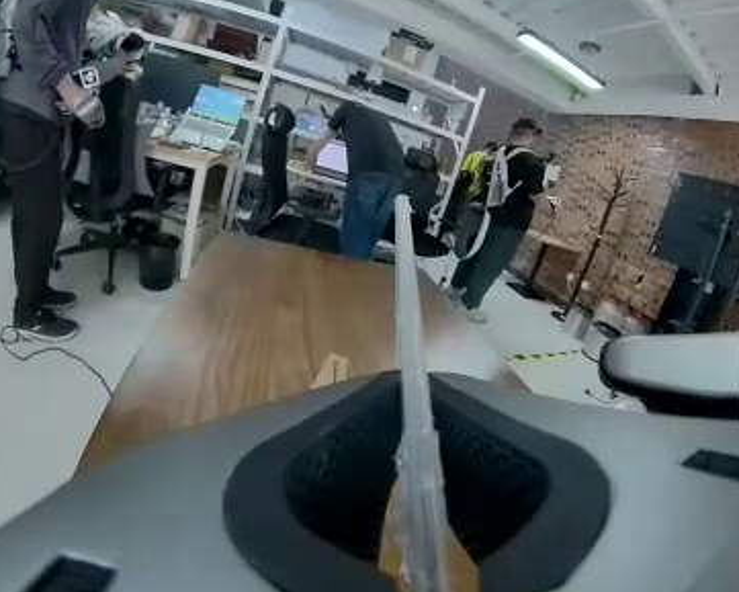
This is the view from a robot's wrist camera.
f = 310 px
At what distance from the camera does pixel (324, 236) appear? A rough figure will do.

Roughly 6 ft

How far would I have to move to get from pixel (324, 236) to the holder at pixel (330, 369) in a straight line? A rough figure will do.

Roughly 5 ft

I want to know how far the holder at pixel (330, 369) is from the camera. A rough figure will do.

Roughly 1 ft

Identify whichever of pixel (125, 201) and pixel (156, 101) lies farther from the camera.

Pixel (156, 101)

